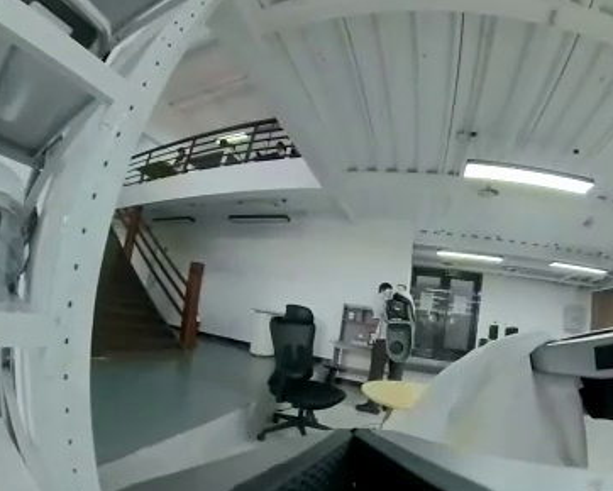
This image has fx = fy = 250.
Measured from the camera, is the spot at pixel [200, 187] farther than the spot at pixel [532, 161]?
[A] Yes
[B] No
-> A
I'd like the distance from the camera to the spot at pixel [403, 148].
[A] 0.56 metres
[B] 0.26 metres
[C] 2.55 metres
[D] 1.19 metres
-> C
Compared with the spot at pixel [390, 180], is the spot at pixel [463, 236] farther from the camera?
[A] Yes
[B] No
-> A
